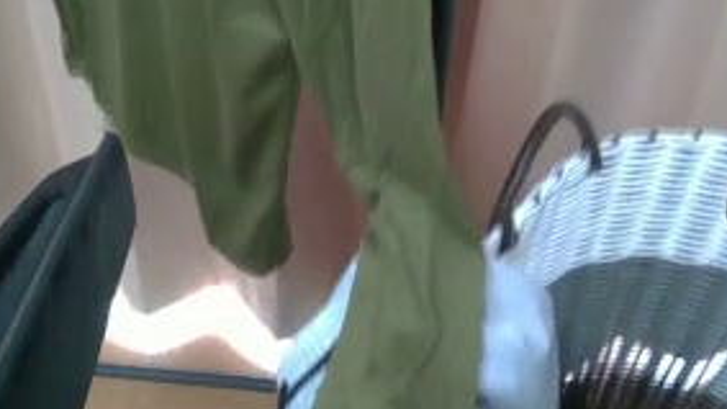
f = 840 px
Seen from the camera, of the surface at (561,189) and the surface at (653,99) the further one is the surface at (653,99).
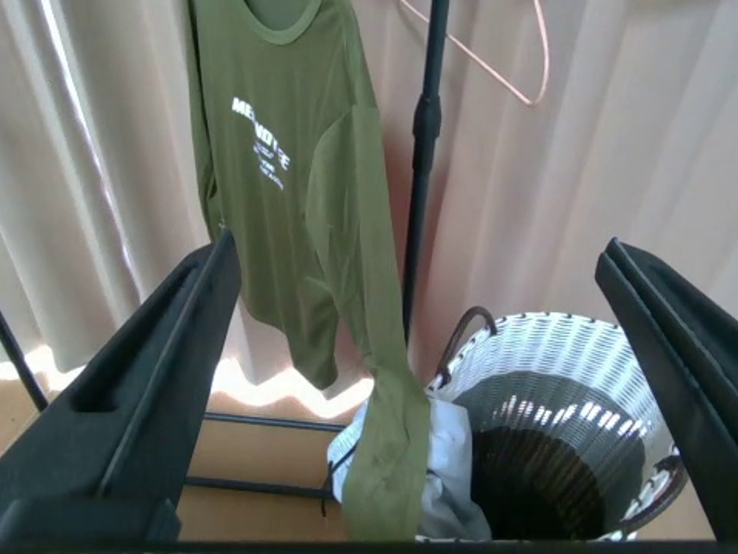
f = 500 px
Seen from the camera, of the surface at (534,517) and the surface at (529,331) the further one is the surface at (534,517).
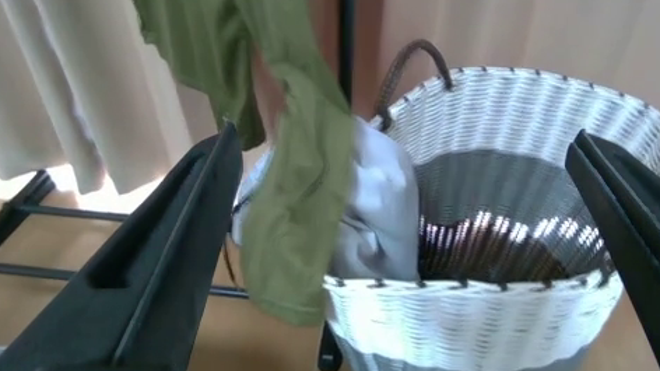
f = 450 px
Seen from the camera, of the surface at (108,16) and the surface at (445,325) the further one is the surface at (108,16).
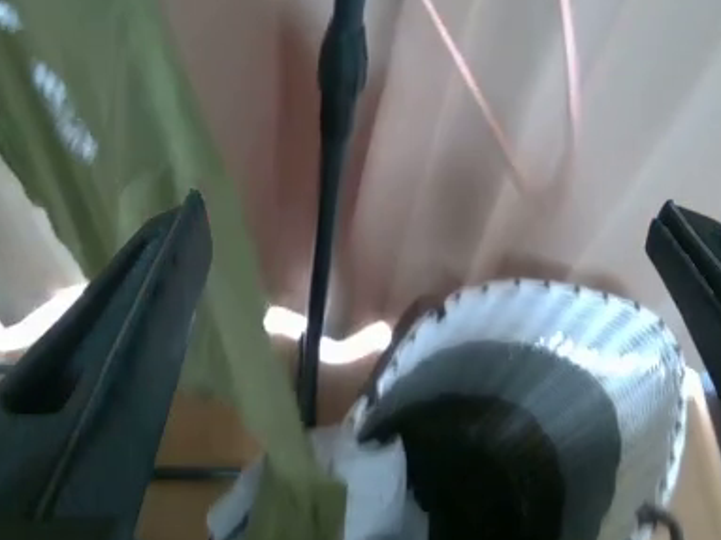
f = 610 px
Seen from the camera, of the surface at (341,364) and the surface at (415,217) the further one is the surface at (341,364).
